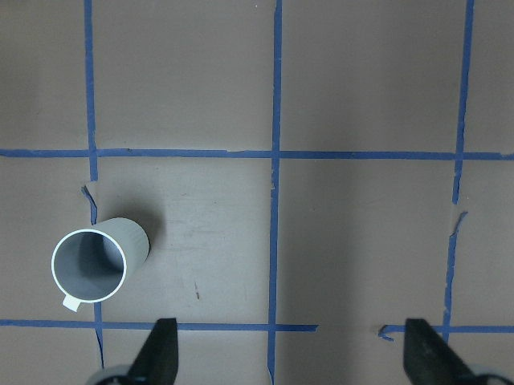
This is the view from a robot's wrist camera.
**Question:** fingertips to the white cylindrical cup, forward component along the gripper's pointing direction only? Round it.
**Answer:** 12 inches.

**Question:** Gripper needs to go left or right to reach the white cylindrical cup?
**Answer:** Left.

